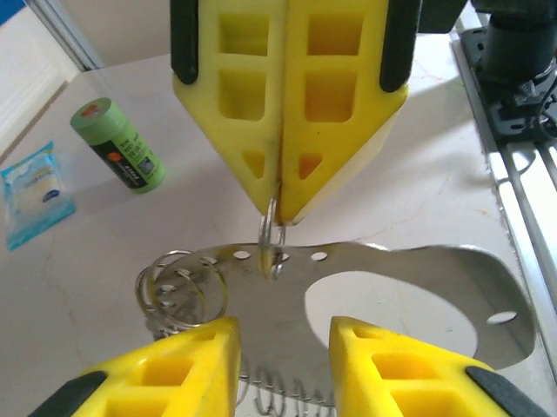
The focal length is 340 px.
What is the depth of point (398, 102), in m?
0.069
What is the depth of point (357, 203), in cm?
32.5
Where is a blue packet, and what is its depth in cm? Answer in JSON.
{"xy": [37, 199], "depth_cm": 45.4}
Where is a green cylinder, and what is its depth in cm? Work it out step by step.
Pixel: (99, 122)
Edge pixels: (103, 161), (136, 130)
Span in the image = √((136 - 103)² + (161 - 130)²) = 45 px
True span ≈ 4.9 cm
Distance from the camera = focal length × true span / span in the image = 340 × 4.9 / 45 = 37.0 cm
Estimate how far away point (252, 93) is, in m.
0.077
